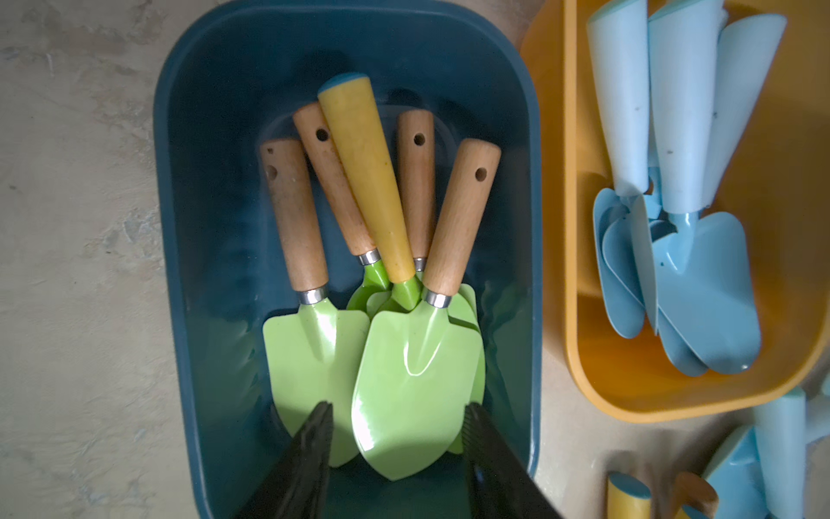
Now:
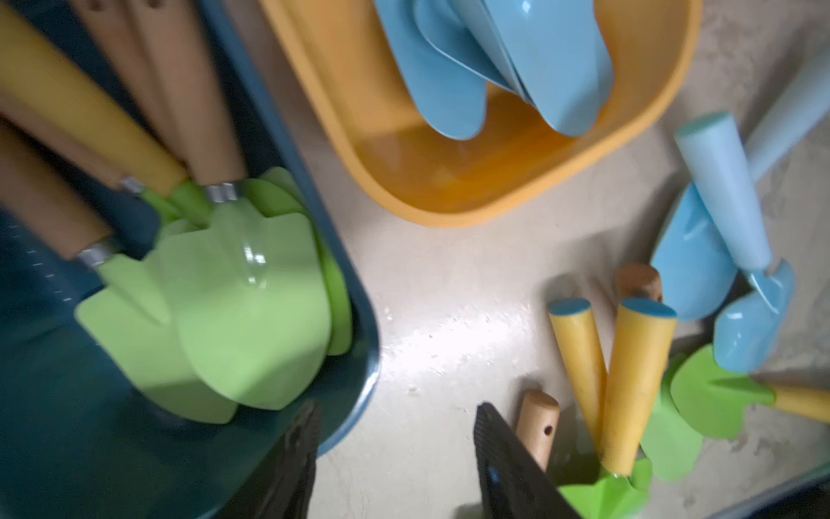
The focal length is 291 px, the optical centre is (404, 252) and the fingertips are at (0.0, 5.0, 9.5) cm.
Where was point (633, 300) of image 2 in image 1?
[692, 510]
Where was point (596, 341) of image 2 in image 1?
out of view
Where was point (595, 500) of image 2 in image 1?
out of view
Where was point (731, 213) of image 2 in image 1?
[781, 467]
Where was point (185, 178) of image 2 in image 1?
[414, 274]
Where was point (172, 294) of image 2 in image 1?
[363, 356]
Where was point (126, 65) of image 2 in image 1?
[417, 185]
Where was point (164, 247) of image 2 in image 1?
[376, 319]
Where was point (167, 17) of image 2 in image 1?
[480, 187]
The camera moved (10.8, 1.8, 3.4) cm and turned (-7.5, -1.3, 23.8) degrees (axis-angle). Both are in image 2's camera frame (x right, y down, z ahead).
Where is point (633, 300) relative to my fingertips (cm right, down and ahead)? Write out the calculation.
Match in image 1: (692, 510)
Lens distortion: small
Corrected for the turn = (692, 510) rotated by (7.5, 1.3, -23.8) degrees = (752, 328)
Parallax in x = 752 − 633 = 119 px
Pixels from centre = 752 − 404 = 348 px
Depth = (focal length × move right − pixels from centre × move ahead) / parallax = (291 × 10.8 − 348 × 3.4) / 119 = (3142.8 − 1183.2) / 119 = 1959.6 / 119 = 16.5 cm
Right of the camera ≈ 13.1 cm
Down from the camera ≈ 2.5 cm
Offset = (right, down, depth) − fingertips = (13.1, 2.5, 16.5) − (0.0, 5.0, 9.5) = (13.1, -2.5, 7.0) cm
Between the fingers? no
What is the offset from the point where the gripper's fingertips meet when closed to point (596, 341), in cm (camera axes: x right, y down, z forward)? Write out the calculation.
Match in image 1: out of view, so can't triangulate
Depth by eye ≈ 18.7 cm
Right of the camera ≈ 12.4 cm
Down from the camera ≈ 5.4 cm
Offset = (right, down, depth) − fingertips = (12.4, 5.4, 18.7) − (0.0, 5.0, 9.5) = (12.4, 0.4, 9.2) cm
Between the fingers? no
